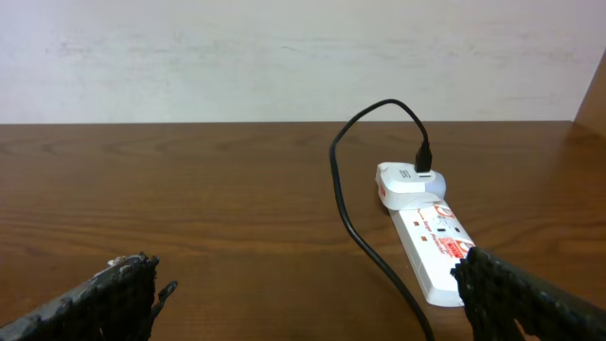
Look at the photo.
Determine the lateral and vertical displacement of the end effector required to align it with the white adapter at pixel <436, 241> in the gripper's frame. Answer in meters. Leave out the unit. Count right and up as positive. (0.134, -0.119)
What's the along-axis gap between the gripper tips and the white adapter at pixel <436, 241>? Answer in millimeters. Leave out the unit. 175
